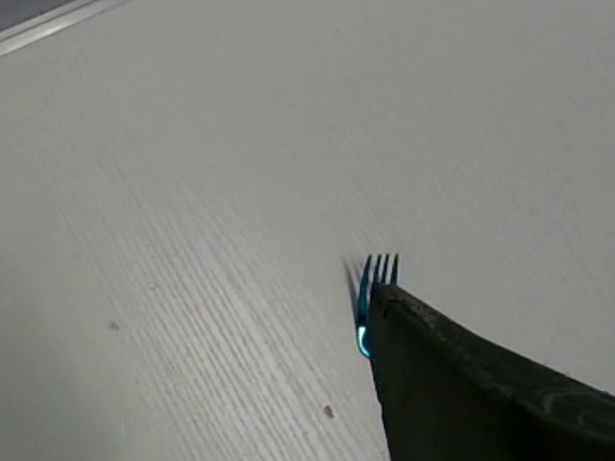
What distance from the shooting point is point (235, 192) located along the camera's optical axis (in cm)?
36.8

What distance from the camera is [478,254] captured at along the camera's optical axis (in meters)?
0.41

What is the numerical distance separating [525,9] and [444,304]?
0.689 ft

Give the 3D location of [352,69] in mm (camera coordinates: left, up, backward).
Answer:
(-26, 97, -411)

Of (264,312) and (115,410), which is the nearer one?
(115,410)

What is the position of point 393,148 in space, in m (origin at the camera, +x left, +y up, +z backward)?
(-0.049, 0.049, -0.408)

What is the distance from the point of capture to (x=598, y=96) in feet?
1.54

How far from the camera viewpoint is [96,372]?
323 mm

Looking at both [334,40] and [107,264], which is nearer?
[107,264]

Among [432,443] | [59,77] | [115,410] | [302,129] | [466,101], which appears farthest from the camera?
[466,101]

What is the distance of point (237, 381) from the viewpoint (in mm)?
346

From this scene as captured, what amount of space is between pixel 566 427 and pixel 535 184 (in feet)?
1.25

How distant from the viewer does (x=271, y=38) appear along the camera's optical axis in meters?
0.40

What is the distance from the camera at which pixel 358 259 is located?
384mm

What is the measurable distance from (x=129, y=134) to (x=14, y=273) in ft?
0.31

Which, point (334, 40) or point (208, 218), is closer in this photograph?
point (208, 218)

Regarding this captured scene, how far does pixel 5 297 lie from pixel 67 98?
0.365ft

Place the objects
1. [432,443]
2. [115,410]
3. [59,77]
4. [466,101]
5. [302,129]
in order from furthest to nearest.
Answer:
[466,101], [302,129], [59,77], [115,410], [432,443]

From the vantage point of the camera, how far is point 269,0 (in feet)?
1.32

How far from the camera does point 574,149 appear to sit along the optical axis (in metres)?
0.45

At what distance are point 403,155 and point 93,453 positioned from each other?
23.9 cm

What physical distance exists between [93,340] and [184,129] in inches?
4.90

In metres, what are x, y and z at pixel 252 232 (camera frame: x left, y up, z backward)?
(0.030, -0.001, -0.367)
